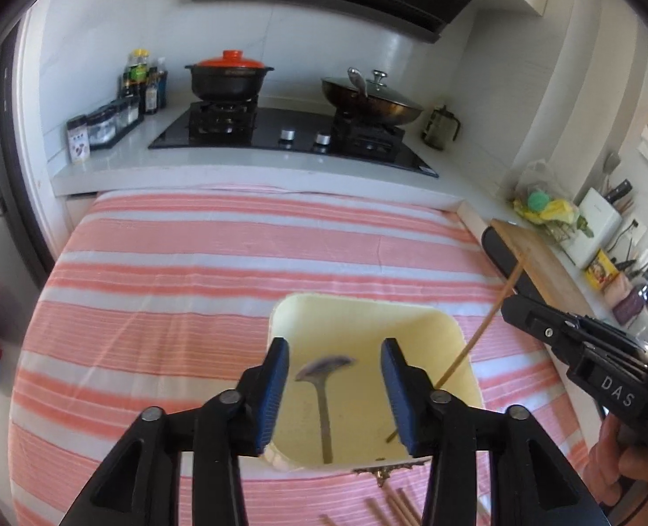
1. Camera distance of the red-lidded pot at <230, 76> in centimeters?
53.3 centimeters.
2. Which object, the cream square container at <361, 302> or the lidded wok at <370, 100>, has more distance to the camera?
The lidded wok.
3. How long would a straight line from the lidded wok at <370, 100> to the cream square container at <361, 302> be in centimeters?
59.4 centimeters.
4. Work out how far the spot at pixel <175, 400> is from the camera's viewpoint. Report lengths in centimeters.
22.2 centimeters.
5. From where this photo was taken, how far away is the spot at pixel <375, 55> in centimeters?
80.7 centimeters.
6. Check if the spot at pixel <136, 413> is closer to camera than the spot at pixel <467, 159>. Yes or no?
Yes.
